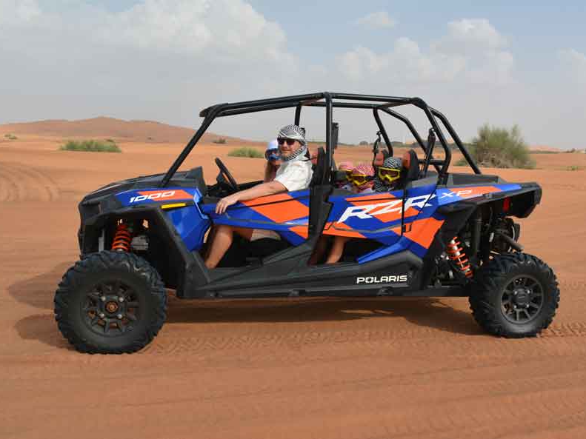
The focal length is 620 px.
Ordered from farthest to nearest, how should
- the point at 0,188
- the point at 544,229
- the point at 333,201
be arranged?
the point at 0,188 → the point at 544,229 → the point at 333,201

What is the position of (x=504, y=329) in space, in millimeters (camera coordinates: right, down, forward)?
(1622, 845, 4735)

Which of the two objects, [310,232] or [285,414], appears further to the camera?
[310,232]

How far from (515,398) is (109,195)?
3110 mm

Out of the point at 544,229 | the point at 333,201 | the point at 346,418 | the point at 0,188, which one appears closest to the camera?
the point at 346,418

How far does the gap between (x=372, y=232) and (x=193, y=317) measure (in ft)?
5.74

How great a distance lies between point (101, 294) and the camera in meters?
4.41

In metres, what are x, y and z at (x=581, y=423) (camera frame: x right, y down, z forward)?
(1.52, 1.08, 3.25)

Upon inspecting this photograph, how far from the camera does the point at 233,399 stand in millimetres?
3584

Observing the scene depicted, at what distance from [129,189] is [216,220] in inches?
27.3

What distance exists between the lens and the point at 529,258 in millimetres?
4785

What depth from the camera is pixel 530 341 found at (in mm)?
4673

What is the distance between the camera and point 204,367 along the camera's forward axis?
13.5 feet

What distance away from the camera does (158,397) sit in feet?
11.8

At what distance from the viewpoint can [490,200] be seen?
4783mm

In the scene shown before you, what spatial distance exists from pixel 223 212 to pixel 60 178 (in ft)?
44.7

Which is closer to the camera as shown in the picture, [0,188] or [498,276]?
[498,276]

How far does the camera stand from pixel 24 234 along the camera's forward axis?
943 cm

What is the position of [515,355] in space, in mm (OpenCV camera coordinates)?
(1566, 957, 4341)

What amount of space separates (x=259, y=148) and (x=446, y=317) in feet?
114

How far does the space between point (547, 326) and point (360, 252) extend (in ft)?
5.11

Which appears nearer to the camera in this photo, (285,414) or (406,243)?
(285,414)

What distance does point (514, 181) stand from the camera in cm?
1864
